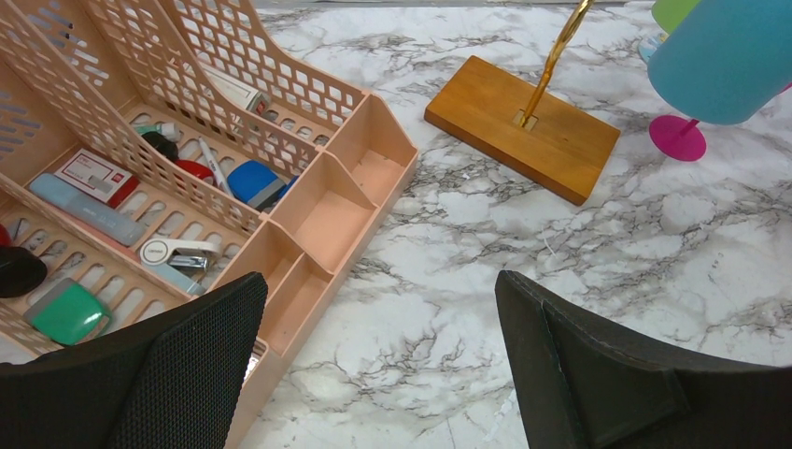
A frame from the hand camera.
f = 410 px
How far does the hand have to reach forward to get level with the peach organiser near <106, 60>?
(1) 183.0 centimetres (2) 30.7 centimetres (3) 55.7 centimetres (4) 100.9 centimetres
2

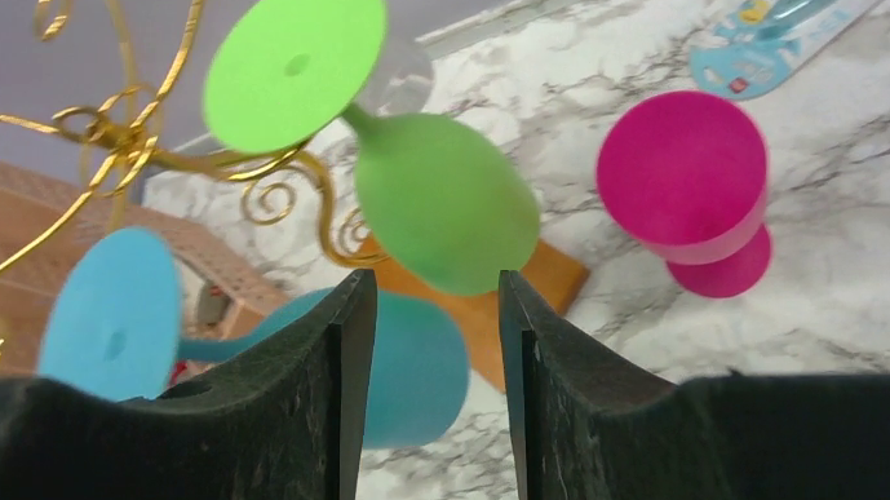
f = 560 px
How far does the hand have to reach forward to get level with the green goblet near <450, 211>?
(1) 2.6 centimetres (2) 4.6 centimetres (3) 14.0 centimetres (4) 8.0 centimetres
4

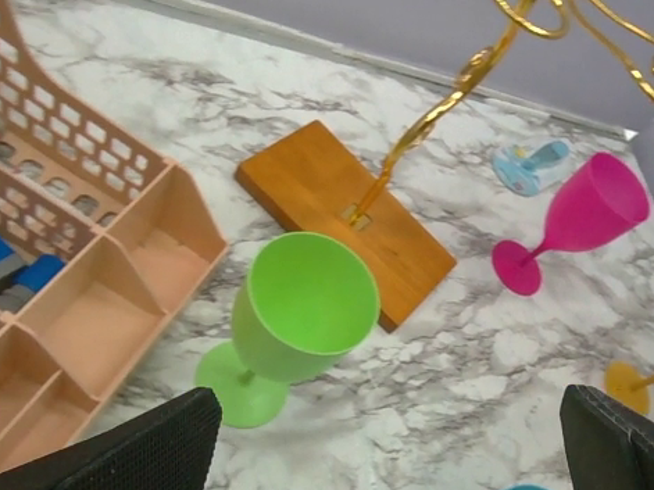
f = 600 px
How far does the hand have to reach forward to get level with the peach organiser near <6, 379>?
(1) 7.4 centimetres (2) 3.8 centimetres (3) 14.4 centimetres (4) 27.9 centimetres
3

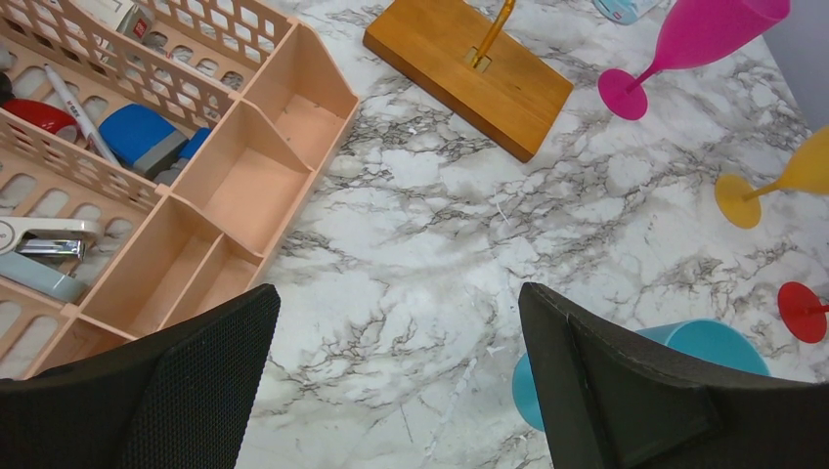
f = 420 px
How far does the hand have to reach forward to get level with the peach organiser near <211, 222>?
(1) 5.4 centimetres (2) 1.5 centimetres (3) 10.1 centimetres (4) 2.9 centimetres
3

